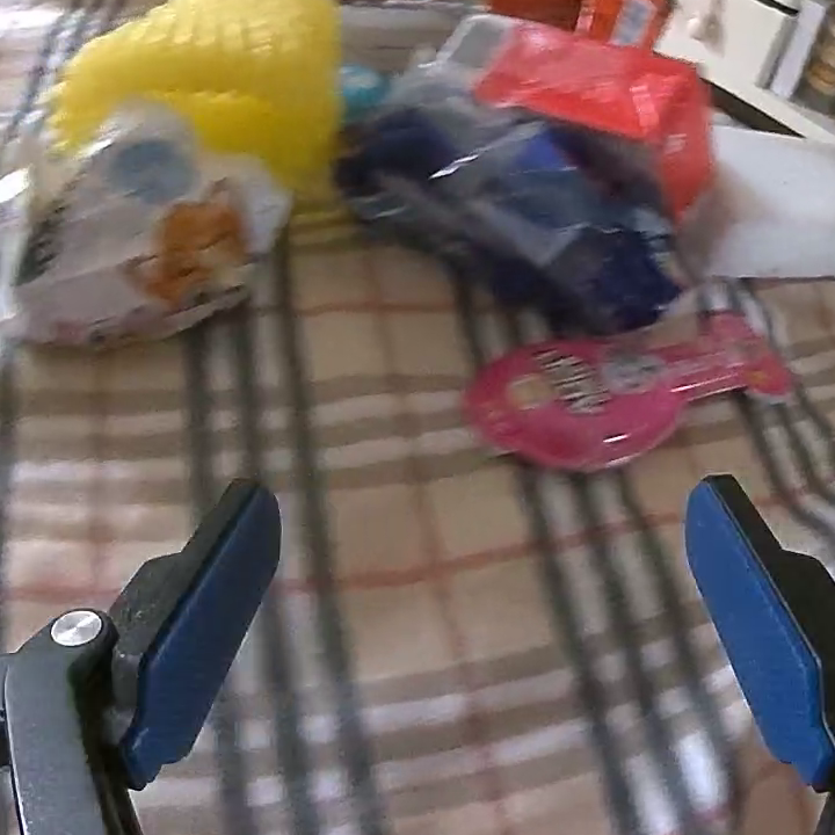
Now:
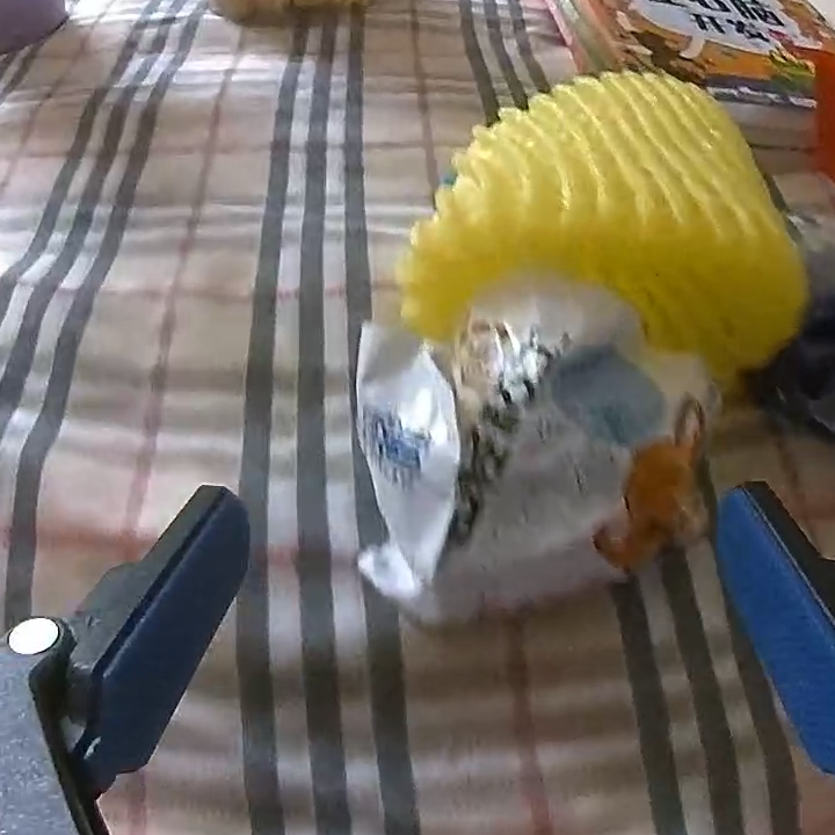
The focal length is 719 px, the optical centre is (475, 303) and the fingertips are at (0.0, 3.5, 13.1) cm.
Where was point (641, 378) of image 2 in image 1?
[181, 163]
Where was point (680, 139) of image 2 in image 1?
[252, 1]
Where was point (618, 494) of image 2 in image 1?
[148, 239]
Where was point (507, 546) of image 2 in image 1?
[61, 270]
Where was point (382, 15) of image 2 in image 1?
out of view
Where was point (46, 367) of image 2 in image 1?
out of view
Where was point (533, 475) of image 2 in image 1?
[83, 221]
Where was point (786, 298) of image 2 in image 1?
[316, 106]
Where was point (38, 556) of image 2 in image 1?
out of view
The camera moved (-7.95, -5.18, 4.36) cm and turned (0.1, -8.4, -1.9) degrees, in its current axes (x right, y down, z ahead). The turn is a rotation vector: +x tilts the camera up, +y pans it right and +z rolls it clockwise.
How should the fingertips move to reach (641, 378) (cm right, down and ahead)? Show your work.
Same point in image 1: (181, 163)
Lens distortion: too large to triangulate
Depth by eye ≈ 13.5 cm
Right of the camera = (x − centre x) × depth / focal length = (641 − 475) × 13.5 / 719 = 3.1 cm
Down from the camera = (y − centre y) × depth / focal length = (378 − 303) × 13.5 / 719 = 1.4 cm
From the fingertips = (right, down, depth) − fingertips = (3.1, 1.4, 13.5) − (0.0, 3.5, 13.1) = (3.1, -2.1, 0.4) cm
Between the fingers? no
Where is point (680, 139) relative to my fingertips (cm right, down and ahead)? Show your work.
Same point in image 1: (252, 1)
Lens distortion: too large to triangulate
Depth by eye ≈ 15.4 cm
Right of the camera ≈ 4.6 cm
Down from the camera ≈ -3.7 cm
From the fingertips = (right, down, depth) − fingertips = (4.6, -3.7, 15.4) − (0.0, 3.5, 13.1) = (4.6, -7.2, 2.3) cm
Between the fingers? no
